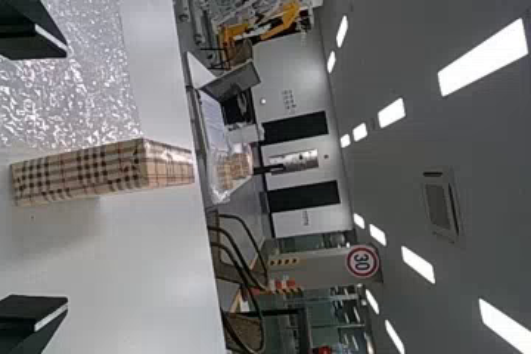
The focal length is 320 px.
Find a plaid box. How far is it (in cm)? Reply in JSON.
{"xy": [83, 174], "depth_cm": 21.6}
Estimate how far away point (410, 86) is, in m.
4.238
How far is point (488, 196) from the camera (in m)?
2.878
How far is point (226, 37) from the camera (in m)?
6.481
